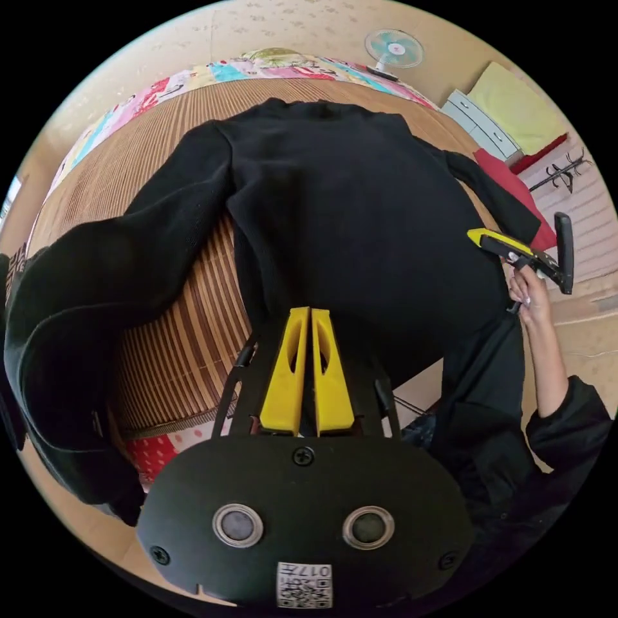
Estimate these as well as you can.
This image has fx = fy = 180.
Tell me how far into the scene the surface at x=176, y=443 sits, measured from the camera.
~0.171 meters.
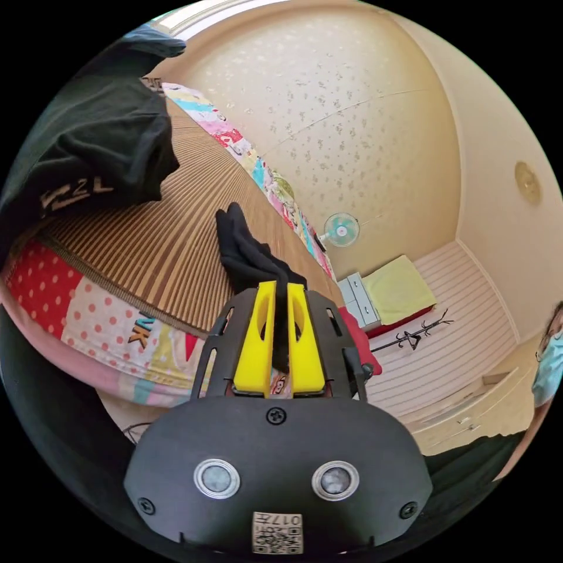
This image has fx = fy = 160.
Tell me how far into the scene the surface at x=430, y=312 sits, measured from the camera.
~2.444 meters.
